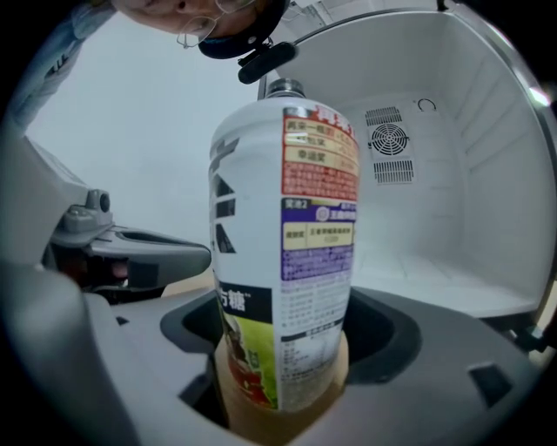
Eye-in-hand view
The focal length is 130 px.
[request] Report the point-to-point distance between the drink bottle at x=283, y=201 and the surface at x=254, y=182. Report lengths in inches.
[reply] 0.7 inches
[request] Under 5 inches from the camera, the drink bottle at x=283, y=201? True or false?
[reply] True
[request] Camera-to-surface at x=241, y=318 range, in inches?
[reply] 2.6 inches
